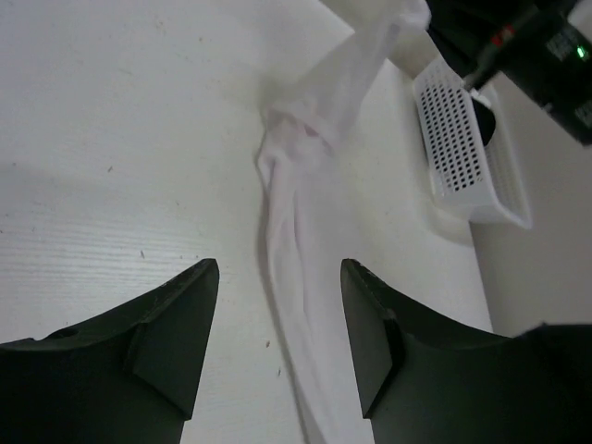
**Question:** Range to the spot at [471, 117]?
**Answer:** The spot at [471, 117] has a depth from the camera of 0.593 m.

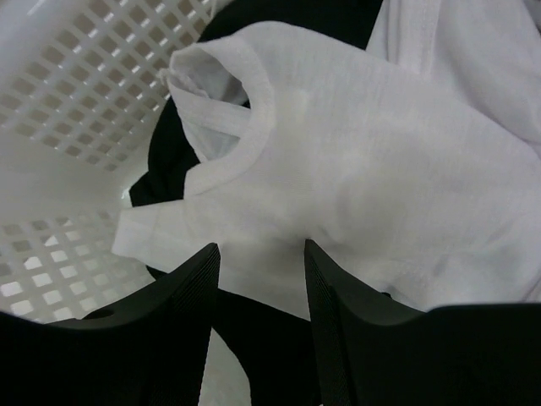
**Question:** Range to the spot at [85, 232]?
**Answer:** The spot at [85, 232] has a depth from the camera of 0.197 m.

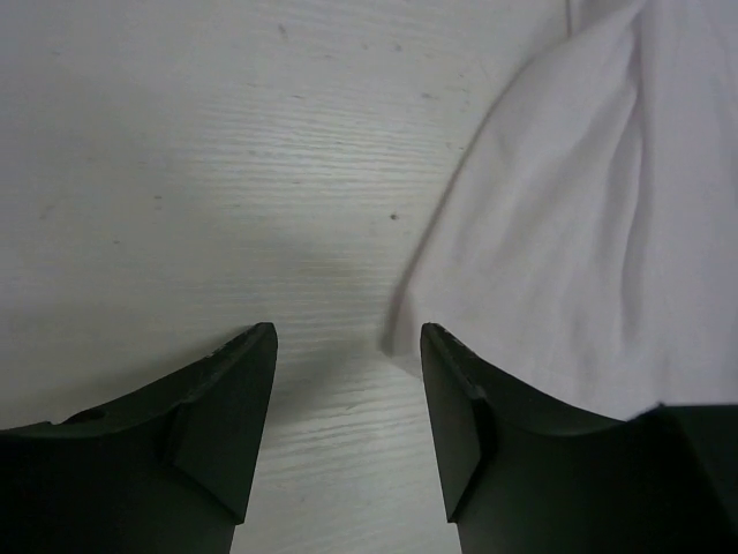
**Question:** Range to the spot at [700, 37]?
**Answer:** The spot at [700, 37] has a depth from the camera of 0.237 m.

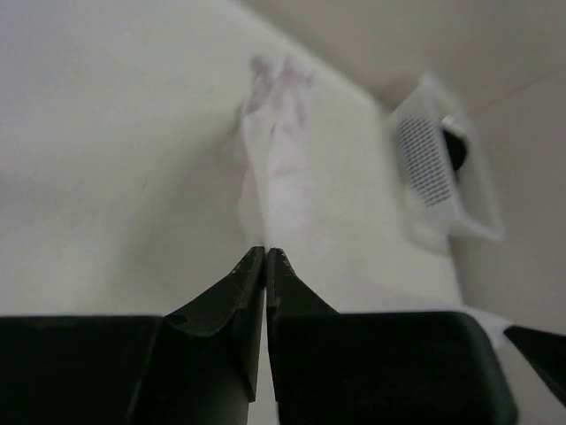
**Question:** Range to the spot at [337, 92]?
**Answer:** The spot at [337, 92] has a depth from the camera of 0.644 m.

